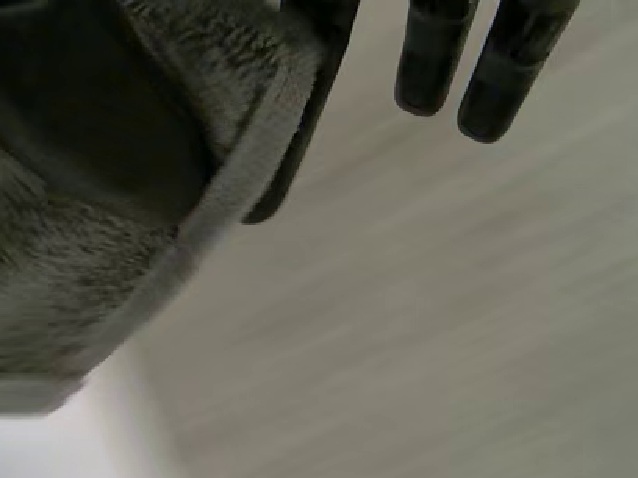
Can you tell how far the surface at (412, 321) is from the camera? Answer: 621mm
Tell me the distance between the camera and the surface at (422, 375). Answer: 610mm
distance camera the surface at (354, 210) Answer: 652mm
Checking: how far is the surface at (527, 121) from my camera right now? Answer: 634mm
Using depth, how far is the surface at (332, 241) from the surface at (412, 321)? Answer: 114mm
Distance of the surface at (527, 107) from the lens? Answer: 635mm
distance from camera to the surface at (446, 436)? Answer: 597mm
